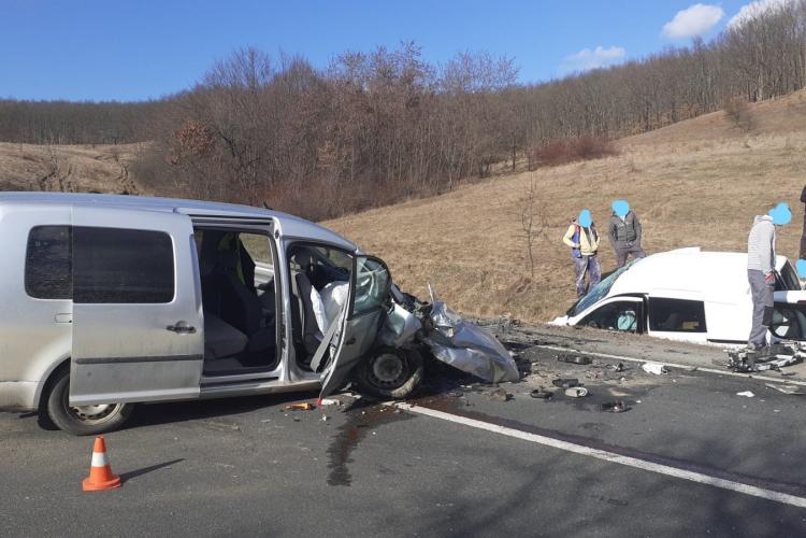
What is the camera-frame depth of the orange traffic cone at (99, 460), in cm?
445.3
